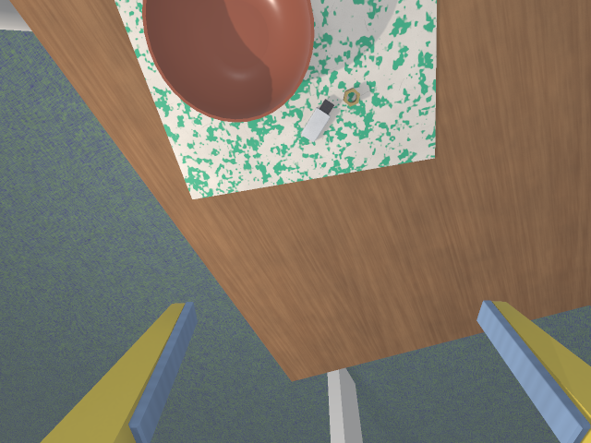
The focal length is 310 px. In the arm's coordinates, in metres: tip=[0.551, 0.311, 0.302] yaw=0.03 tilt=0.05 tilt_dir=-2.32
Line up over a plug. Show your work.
Plug: pixel (318, 121)
Where the gripper would land: (318, 116)
Gap right in the picture ≈ 0.000 m
Gap up in the picture ≈ -0.005 m
Picture right, in the arm's axes = (cos(yaw), sin(yaw)) = (cos(0.03), sin(0.03)) = (1.000, 0.030)
Picture up, in the arm's axes = (-sin(yaw), cos(yaw)) = (-0.030, 1.000)
Move = gap right * picture right + gap up * picture up = 0.000 * (1.000, 0.030) + (-0.005) * (-0.030, 1.000) = (0.000, -0.005) m
Target = tip + move = (0.551, 0.311) + (0.000, -0.005) = (0.551, 0.306) m
Length of the move = sqrt(0.000^2 + (-0.005)^2) = 0.005 m
Lined up to begin with (within 0.02 m)? 0.005 < 0.02, so yes
